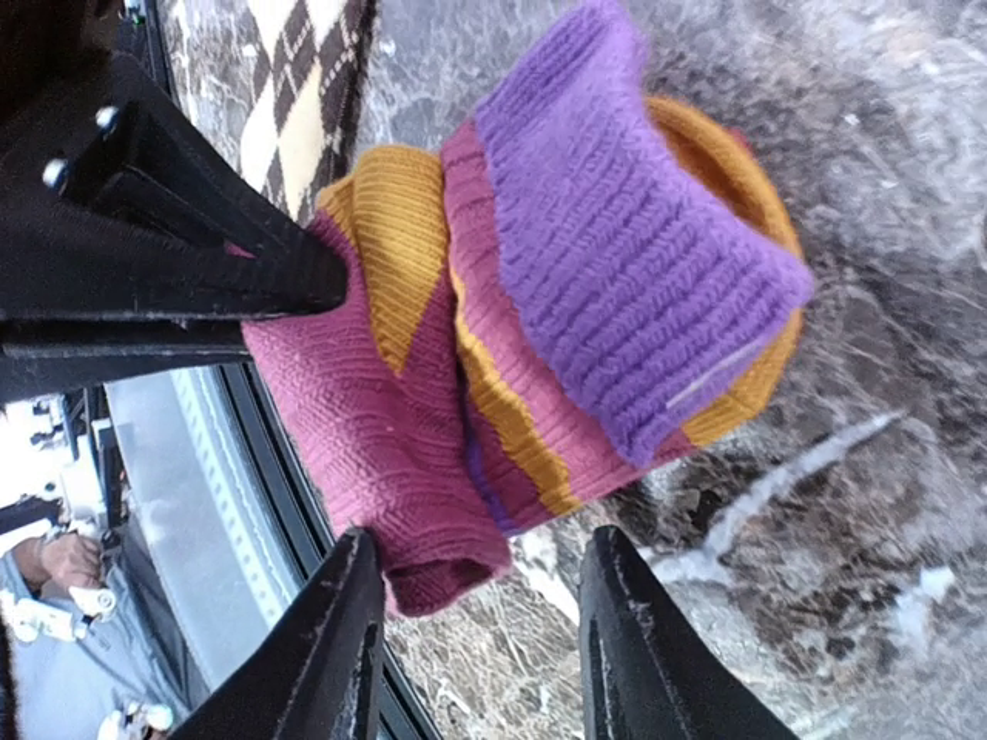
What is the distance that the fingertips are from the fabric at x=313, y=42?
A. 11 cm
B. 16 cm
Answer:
B.
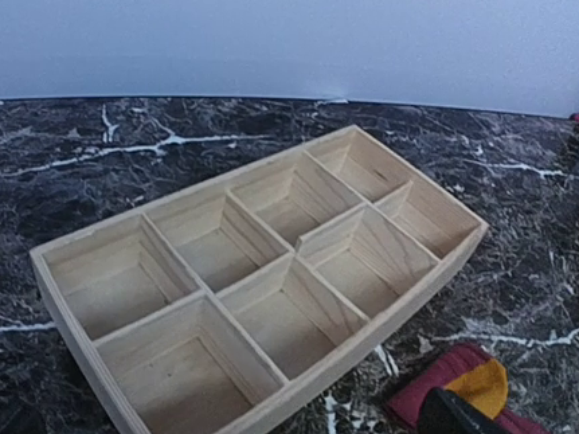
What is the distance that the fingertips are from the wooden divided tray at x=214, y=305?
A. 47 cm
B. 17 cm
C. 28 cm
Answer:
B.
